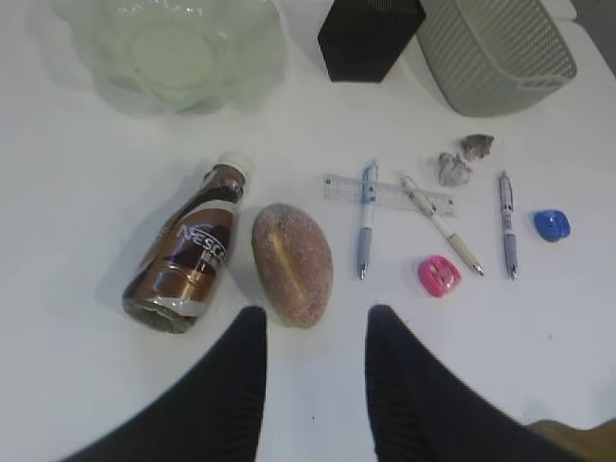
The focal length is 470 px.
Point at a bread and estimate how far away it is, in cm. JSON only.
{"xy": [291, 263], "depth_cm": 38.4}
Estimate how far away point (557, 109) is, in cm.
69.6
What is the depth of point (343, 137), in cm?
53.5
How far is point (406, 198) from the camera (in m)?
0.52
